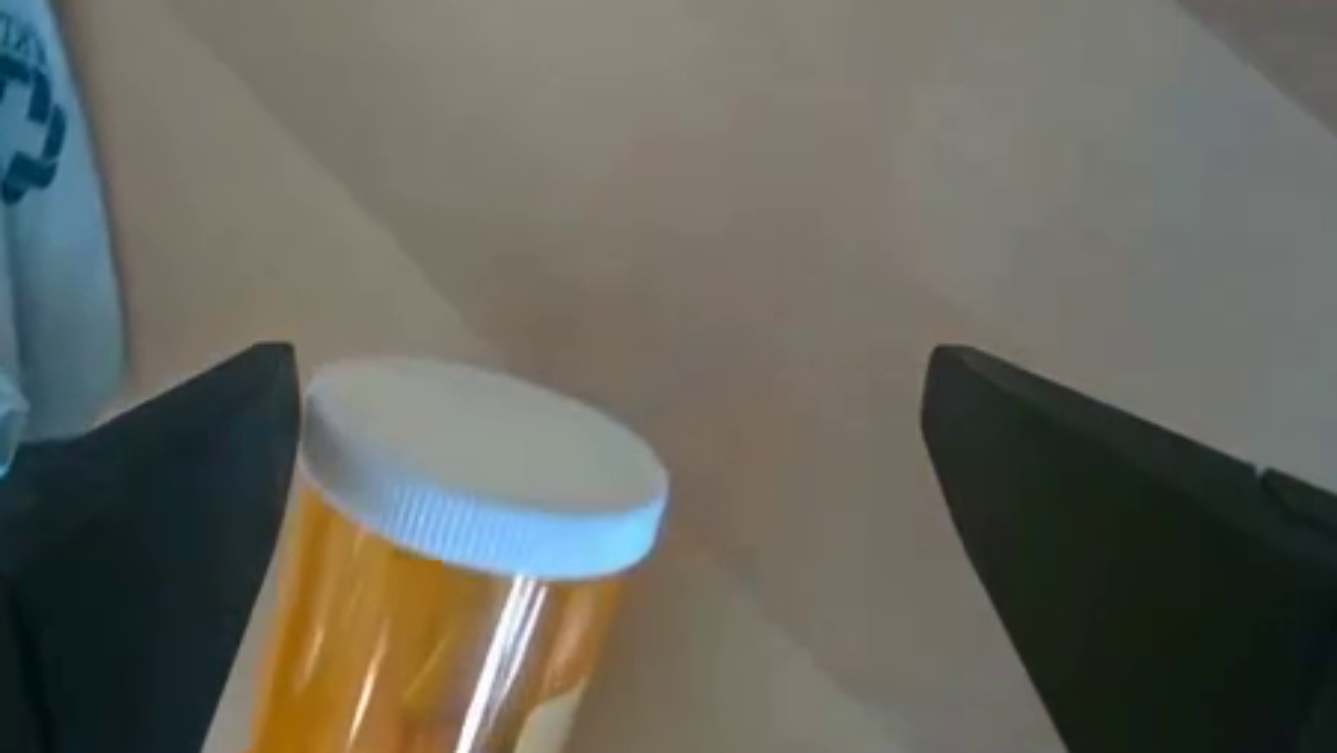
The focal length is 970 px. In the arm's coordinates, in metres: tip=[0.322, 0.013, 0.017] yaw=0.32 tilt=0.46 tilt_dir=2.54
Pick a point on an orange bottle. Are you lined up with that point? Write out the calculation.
Orange bottle: pixel (449, 567)
Spot straight below the gripper: (665, 372)
Error right in the picture ~ -0.016 m
Error up in the picture ~ -0.016 m
Picture right, in the arm's axes = (cos(yaw), sin(yaw)) = (cos(0.32), sin(0.32)) = (0.949, 0.315)
Picture up, in the arm's axes = (-sin(yaw), cos(yaw)) = (-0.315, 0.949)
Move = error right * picture right + error up * picture up = -0.016 * (0.949, 0.315) + (-0.016) * (-0.315, 0.949) = (-0.010, -0.020) m
Goal = tip + move = (0.322, 0.013) + (-0.010, -0.020) = (0.312, -0.007) m
Distance to move = sqrt((-0.010)**2 + (-0.020)**2) = 0.022 m
Lined up (within 0.02 m)? 0.022 >= 0.02, so no
